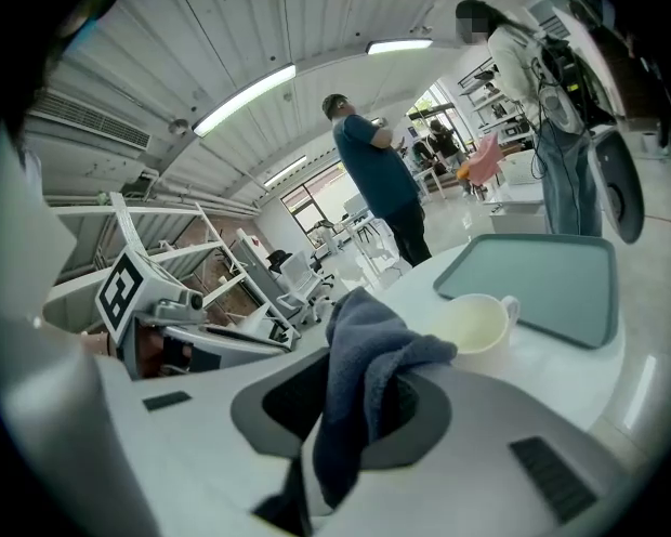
Guess how far the spot at pixel 402,248 is from the lens. I need it in feet. Leave out the unit. Answer: 4.2
Checking: how far is the spot at pixel 215,235 from my camera right now, in feet? Leave out the unit. Answer: 5.0
Depth of the spot at pixel 442,234 from the viewer, in feet? Leave out the unit. Answer: 6.5
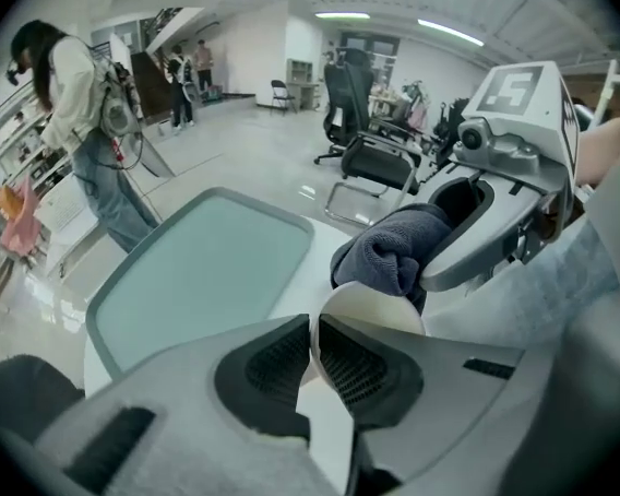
Guess how far the dark blue cloth located at 394,254 is from the lens. I need it in feet. Leave out the unit. Answer: 0.3
Checking: how far is the spot at pixel 381,204 from my camera right now, in feet? Leave out the unit. Answer: 4.7
Depth of the green tray located at 203,274 from the viewer, in feet? Leave out the unit. Answer: 0.6
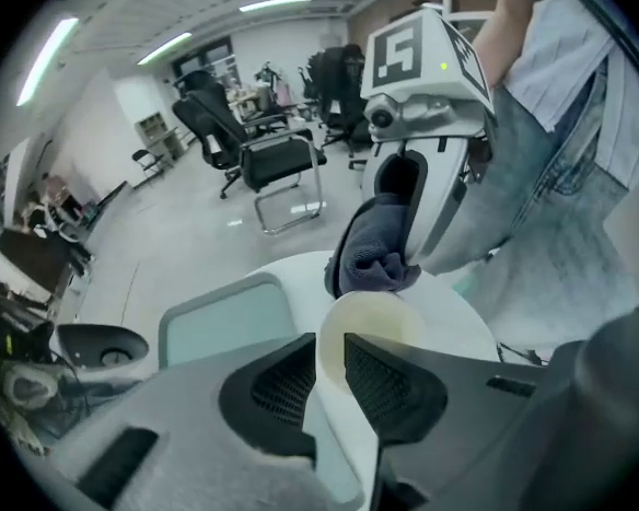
Guess how far the spot at pixel 309,271 is from the lens. I need it in feet. Leave out the unit. Answer: 0.8
Checking: how far is the cloth located at 372,254 from my camera right now, in feet? Leave out the unit. Answer: 0.3
Depth of the spot at pixel 348,151 from the viewer, in feet? Leave out the unit. Answer: 6.2
